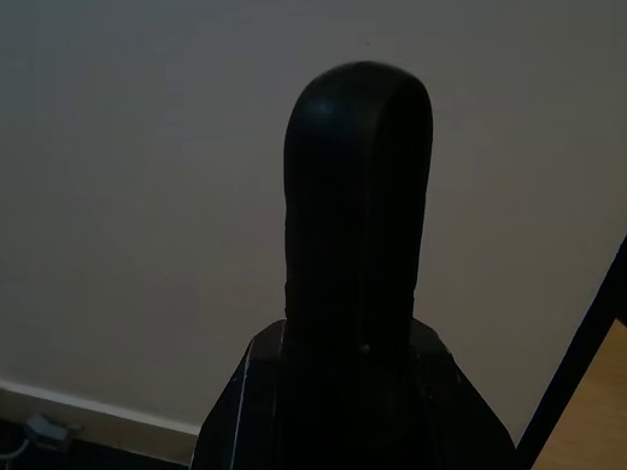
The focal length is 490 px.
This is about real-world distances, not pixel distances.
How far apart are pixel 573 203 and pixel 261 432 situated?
516mm

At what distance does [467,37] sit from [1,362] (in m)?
0.822

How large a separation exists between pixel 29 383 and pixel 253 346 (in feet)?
2.878

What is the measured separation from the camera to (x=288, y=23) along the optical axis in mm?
454

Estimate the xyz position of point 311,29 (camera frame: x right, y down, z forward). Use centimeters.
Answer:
(-0.2, -19.0, 45.3)

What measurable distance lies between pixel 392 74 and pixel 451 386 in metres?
0.046

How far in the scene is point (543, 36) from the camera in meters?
0.431

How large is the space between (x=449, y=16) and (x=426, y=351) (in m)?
0.423

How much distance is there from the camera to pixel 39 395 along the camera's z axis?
786 mm

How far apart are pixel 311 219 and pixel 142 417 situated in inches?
32.19

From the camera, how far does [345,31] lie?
450mm

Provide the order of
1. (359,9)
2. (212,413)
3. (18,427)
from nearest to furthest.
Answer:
(212,413), (359,9), (18,427)

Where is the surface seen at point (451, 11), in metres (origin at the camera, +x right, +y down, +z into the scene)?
(0.120, -0.195, 0.431)

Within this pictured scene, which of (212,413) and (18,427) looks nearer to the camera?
(212,413)

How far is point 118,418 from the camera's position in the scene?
0.777m

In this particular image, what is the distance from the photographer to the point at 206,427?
0.066m

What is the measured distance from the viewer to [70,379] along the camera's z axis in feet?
2.521

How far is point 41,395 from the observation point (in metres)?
0.786

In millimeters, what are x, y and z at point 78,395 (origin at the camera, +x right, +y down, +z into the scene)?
(-384, 263, 783)

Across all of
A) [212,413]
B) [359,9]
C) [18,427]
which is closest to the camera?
[212,413]

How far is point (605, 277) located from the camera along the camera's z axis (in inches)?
21.06
